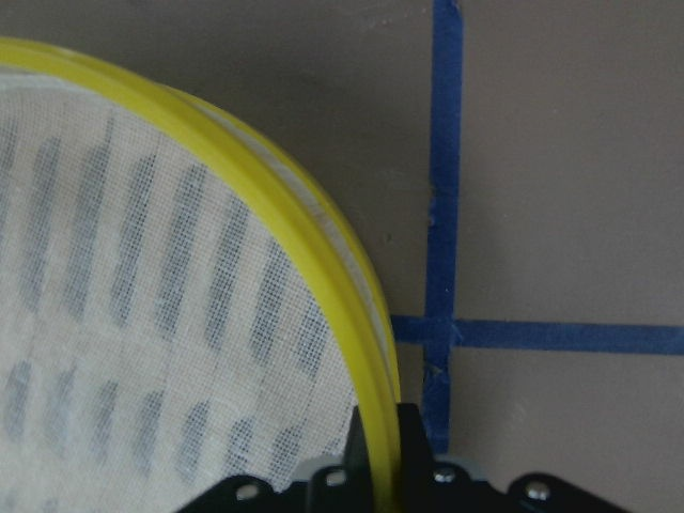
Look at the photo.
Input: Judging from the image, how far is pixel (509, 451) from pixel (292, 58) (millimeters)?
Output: Just about 159 mm.
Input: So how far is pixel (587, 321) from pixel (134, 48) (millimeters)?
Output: That's roughly 184 mm.
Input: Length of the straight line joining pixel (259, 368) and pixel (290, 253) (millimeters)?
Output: They're about 58 mm apart.
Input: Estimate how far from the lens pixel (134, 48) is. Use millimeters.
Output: Estimated at 175 mm.
